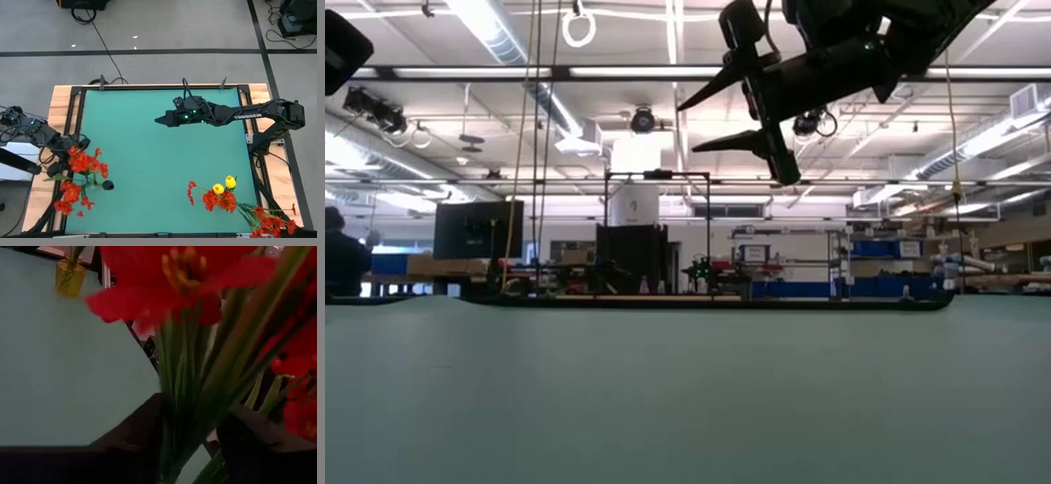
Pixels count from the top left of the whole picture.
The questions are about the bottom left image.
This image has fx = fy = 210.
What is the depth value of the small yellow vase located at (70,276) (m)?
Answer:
approximately 0.576 m
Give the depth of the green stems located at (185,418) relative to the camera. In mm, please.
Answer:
approximately 86 mm
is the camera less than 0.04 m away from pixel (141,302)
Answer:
nope
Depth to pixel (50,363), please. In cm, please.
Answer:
approximately 39.7 cm
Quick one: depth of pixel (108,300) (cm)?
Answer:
approximately 7.7 cm
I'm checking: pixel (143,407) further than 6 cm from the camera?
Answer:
yep
